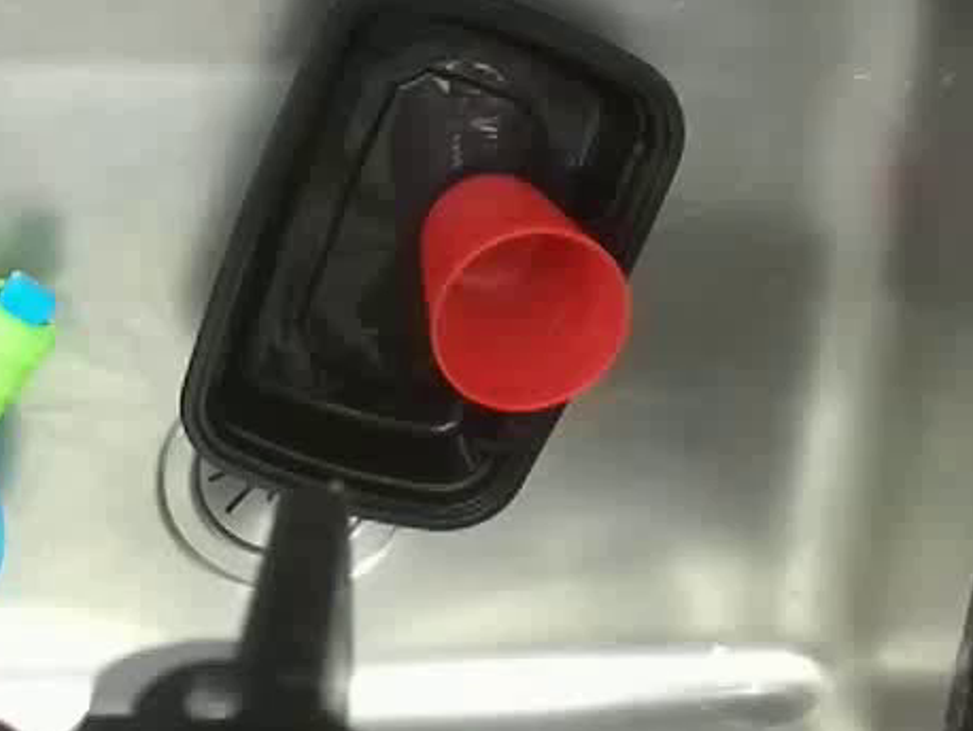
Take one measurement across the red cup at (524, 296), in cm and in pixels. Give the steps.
True span ≈ 9.0 cm
Edges: (524, 181), (524, 411)
Apparent span = 411 - 181 = 230 px
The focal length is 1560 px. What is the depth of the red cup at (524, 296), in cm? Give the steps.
Depth = focal length · true span / apparent span = 1560 · 9.0 / 230 = 61.0 cm
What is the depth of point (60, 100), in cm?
61.2
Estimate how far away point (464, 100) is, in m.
0.633
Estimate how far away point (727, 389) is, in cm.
71.7
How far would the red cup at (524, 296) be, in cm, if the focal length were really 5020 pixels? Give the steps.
Depth = focal length · true span / apparent span = 5020 · 9.0 / 230 = 196.4 cm
